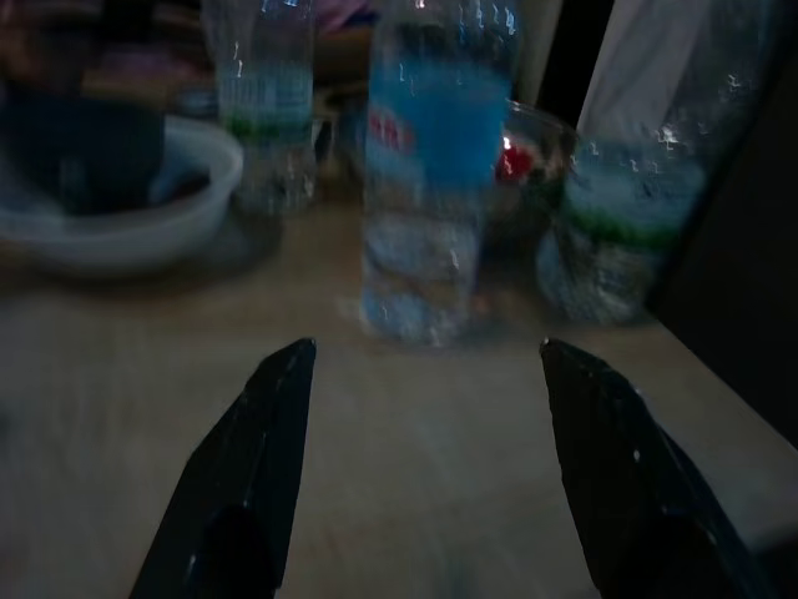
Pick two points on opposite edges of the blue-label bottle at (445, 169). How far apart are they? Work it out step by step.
True size: about 6.0 cm
Edge pixels: (364, 157), (492, 176)
Size in the image = sqrt((492 - 364)^2 + (176 - 157)^2) = 129 px
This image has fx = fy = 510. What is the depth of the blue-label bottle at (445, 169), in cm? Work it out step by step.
Distance = focal length * true size / size in the image = 510 * 6.0 / 129 = 23.7 cm
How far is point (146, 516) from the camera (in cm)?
19.9
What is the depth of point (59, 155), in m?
0.29
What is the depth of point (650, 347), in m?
0.30
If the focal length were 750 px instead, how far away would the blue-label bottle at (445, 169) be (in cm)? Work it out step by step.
Distance = focal length * true size / size in the image = 750 * 6.0 / 129 = 34.9 cm
